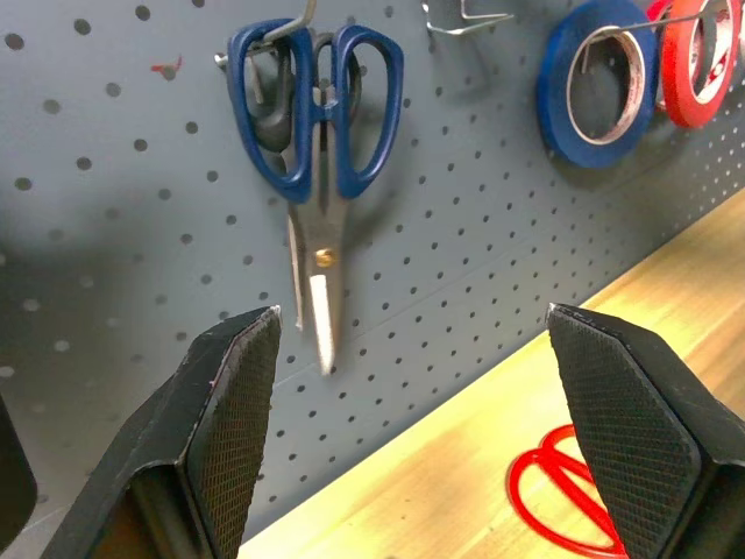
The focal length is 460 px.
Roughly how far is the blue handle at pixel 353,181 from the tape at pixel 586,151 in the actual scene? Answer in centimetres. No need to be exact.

Approximately 21 centimetres.

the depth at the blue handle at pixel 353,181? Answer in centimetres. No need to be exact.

Approximately 23 centimetres.

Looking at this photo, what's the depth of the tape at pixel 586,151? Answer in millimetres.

Approximately 347 millimetres.

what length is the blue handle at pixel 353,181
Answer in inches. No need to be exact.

Approximately 3 inches.

